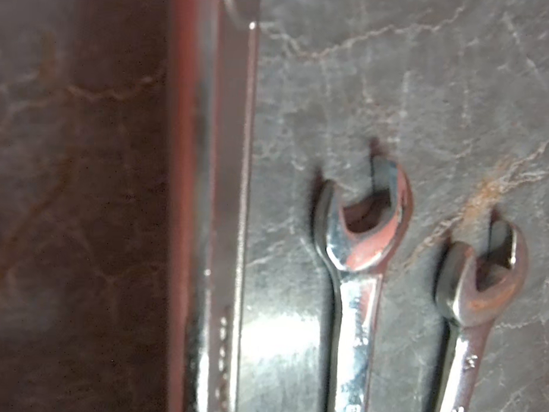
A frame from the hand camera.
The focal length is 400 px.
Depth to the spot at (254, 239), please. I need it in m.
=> Around 0.091 meters.
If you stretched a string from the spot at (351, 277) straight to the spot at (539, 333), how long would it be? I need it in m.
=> Around 0.101 meters.
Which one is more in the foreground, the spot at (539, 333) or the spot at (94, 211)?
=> The spot at (94, 211).
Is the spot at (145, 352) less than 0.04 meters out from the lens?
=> No.
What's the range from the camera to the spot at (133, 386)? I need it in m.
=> Around 0.084 meters.
